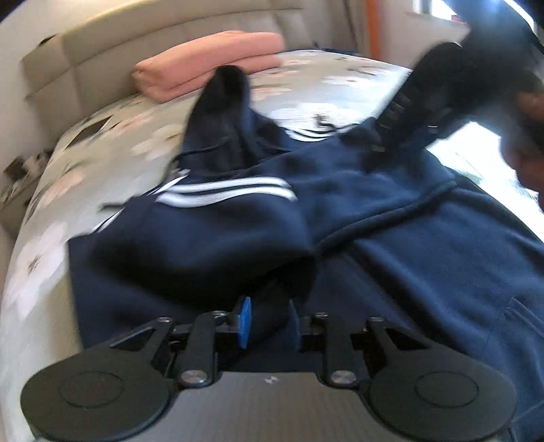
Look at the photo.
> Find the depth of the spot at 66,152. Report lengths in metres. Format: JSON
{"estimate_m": 0.678}
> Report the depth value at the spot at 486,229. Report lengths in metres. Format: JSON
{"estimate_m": 0.177}
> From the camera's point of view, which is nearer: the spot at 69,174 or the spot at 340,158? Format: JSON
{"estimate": "spot at 340,158"}
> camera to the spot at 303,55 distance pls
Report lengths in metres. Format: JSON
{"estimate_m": 1.208}
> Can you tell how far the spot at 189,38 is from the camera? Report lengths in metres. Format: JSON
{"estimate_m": 1.070}
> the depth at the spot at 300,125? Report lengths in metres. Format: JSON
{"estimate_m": 0.455}
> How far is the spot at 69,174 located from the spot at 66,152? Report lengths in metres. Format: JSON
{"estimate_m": 0.322}
